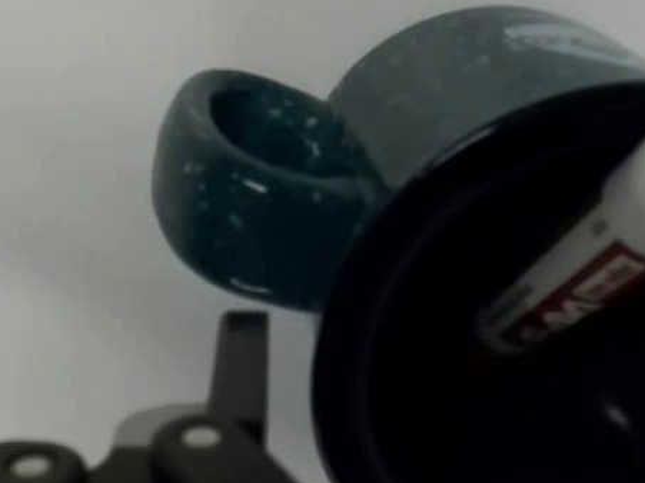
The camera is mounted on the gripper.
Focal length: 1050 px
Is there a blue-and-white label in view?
no
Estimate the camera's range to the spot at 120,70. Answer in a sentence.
I'd say 9.7 inches.
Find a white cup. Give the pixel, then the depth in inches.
I can't spot any white cup.
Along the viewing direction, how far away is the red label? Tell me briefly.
Maybe 7.4 inches.
